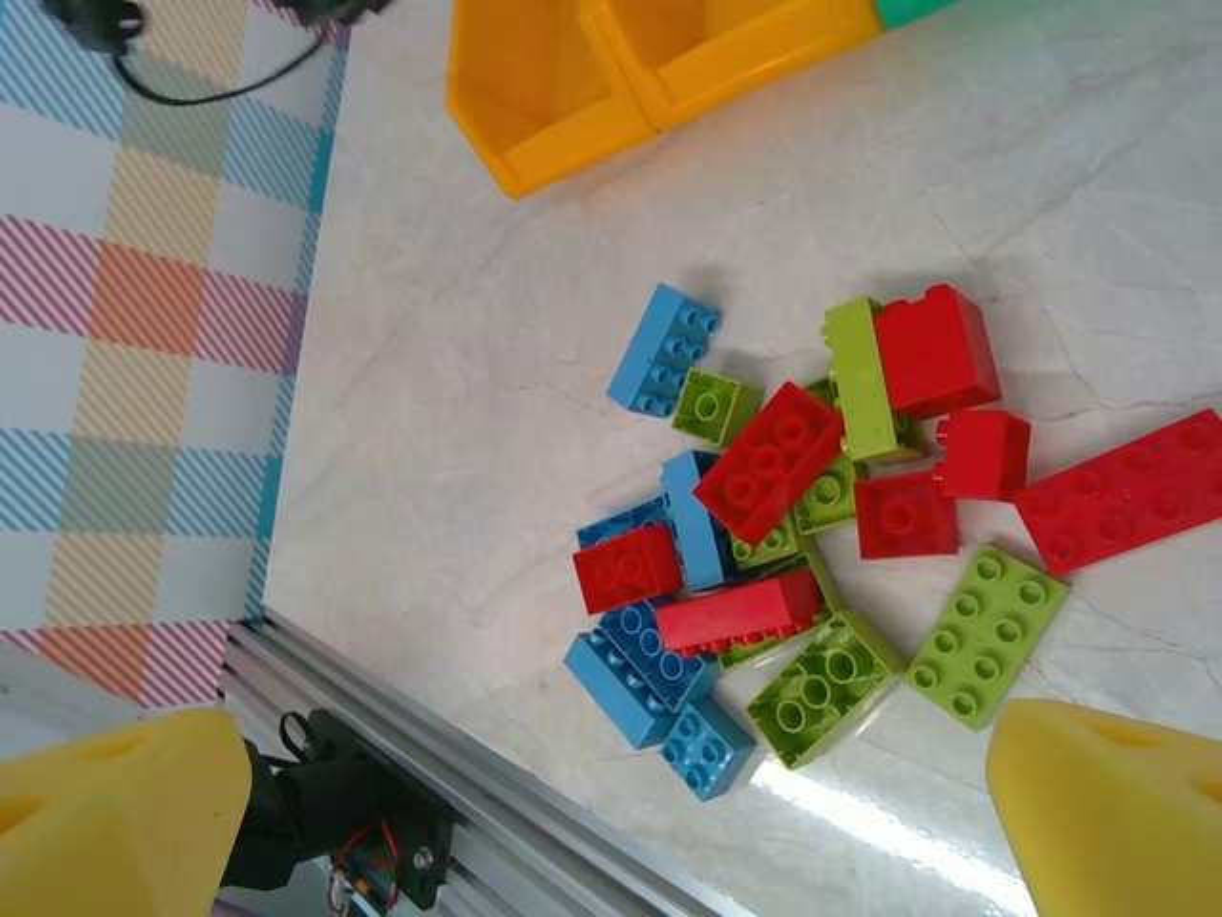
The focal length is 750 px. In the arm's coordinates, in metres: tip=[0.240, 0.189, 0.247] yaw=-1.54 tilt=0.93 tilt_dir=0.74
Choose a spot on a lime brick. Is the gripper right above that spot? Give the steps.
Lime brick: at (1003, 602)
Where the gripper would land: (1055, 650)
Error right in the picture: about -0.013 m
Error up in the picture: about 0.017 m
Picture right, in the arm's axes = (cos(yaw), sin(yaw)) = (cos(-1.54), sin(-1.54)) = (0.031, -1.000)
Picture up, in the arm's axes = (-sin(yaw), cos(yaw)) = (1.000, 0.031)
Move = error right * picture right + error up * picture up = -0.013 * (0.031, -1.000) + 0.017 * (1.000, 0.031) = (0.017, 0.014) m
Goal = tip + move = (0.240, 0.189) + (0.017, 0.014) = (0.257, 0.203) m
Length of the move = sqrt(0.017^2 + 0.014^2) = 0.022 m
Lined up (within 0.02 m)? 0.022 >= 0.02, so no
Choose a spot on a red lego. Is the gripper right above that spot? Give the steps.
Red lego: at (1152, 488)
Where the gripper would land: (1055, 650)
Error right in the picture: about 0.037 m
Error up in the picture: about 0.053 m
Picture right, in the arm's axes = (cos(yaw), sin(yaw)) = (cos(-1.54), sin(-1.54)) = (0.031, -1.000)
Picture up, in the arm's axes = (-sin(yaw), cos(yaw)) = (1.000, 0.031)
Move = error right * picture right + error up * picture up = 0.037 * (0.031, -1.000) + 0.053 * (1.000, 0.031) = (0.054, -0.035) m
Goal = tip + move = (0.240, 0.189) + (0.054, -0.035) = (0.294, 0.154) m
Length of the move = sqrt(0.054^2 + (-0.035)^2) = 0.064 m
Lined up (within 0.02 m)? 0.064 >= 0.02, so no
